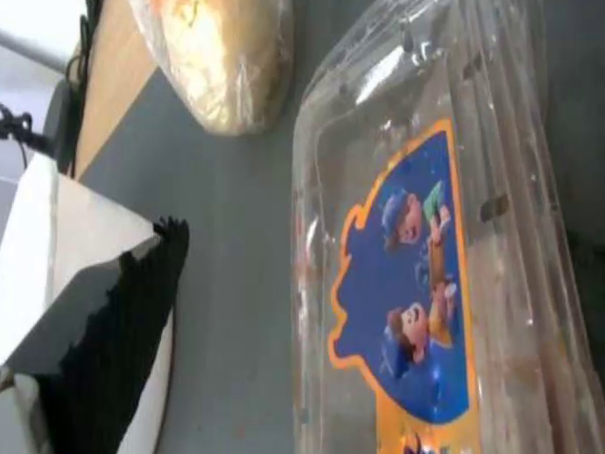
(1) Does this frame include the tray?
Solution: Yes
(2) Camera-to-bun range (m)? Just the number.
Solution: 0.222
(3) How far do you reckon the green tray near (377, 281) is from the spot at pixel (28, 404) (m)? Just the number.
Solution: Not in frame
